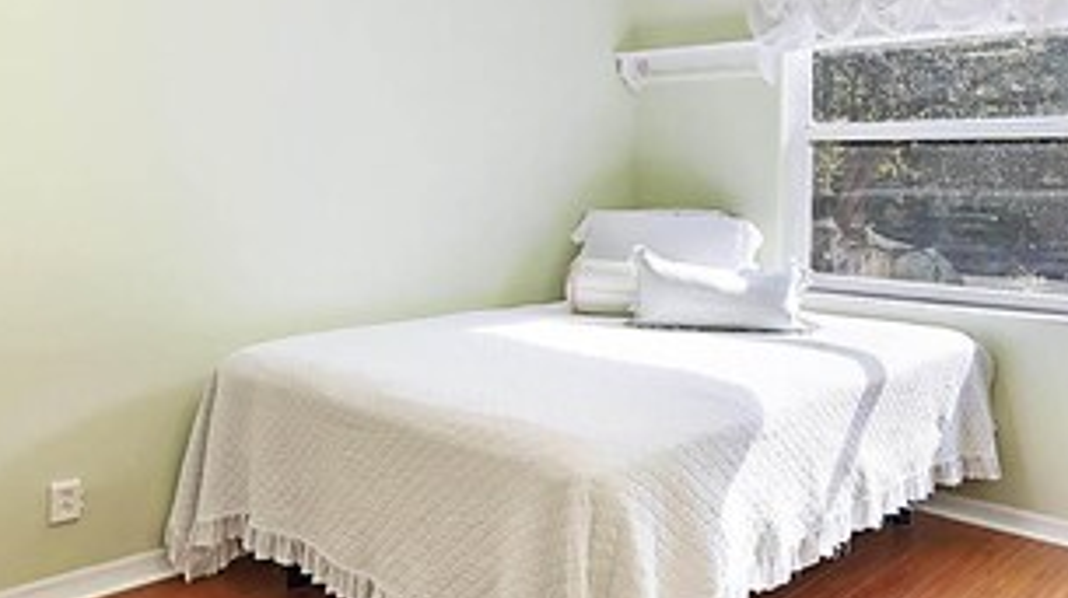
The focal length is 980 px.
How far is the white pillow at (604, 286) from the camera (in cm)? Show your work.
Opposite edges: (565, 286), (635, 286)
Real size ~ 25.5 cm
Size in pixels = 635 - 565 = 70 px
Depth = focal length * real size / size in pixels = 980 * 25.5 / 70 = 357.0 cm
